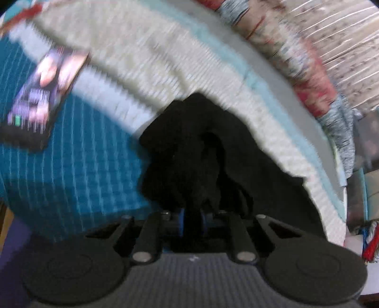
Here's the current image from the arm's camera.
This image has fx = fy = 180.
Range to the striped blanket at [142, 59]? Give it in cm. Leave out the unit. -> 22.6
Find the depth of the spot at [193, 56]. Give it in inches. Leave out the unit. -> 11.9
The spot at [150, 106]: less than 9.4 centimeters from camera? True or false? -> False.
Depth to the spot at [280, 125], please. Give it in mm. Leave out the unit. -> 438
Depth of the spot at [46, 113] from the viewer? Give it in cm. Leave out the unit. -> 13.6
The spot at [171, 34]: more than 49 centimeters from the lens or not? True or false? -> False.
